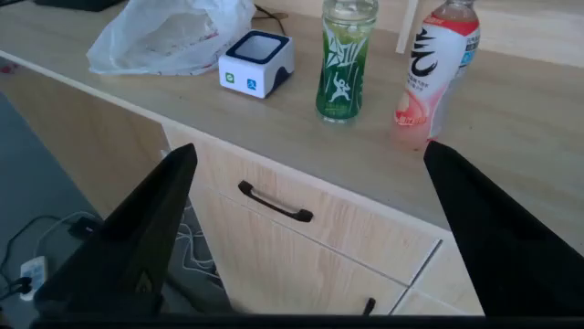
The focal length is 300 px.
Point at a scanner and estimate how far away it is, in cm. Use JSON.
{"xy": [257, 62], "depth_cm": 49.1}
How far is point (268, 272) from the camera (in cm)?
74.9
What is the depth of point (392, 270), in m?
0.441
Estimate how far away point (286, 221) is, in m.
0.506
